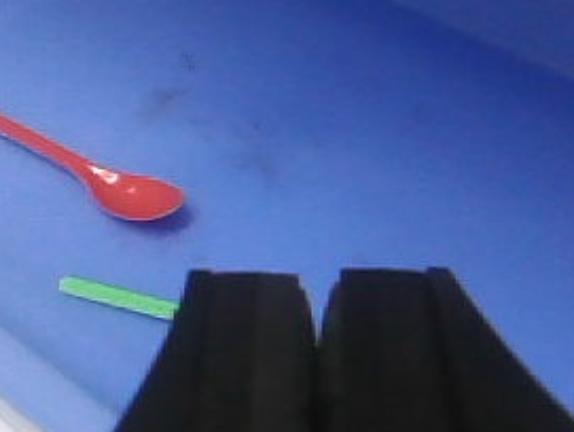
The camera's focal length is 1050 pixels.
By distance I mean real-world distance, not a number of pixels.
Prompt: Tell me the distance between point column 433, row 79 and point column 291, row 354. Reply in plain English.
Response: About 29.3cm apart.

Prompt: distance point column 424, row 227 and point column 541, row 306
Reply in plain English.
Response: Looks like 4.4cm.

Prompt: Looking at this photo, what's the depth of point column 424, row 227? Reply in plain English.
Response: Somewhere near 33.2cm.

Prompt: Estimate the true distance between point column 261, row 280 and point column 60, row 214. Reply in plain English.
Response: Around 22.6cm, point to point.

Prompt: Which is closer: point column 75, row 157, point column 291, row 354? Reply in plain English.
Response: I'd say point column 291, row 354.

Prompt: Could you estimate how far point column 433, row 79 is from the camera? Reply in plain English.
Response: Its depth is about 38.7cm.

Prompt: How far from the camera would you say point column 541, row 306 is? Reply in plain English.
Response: Somewhere near 31.1cm.

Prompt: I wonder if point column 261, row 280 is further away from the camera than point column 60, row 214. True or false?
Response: False

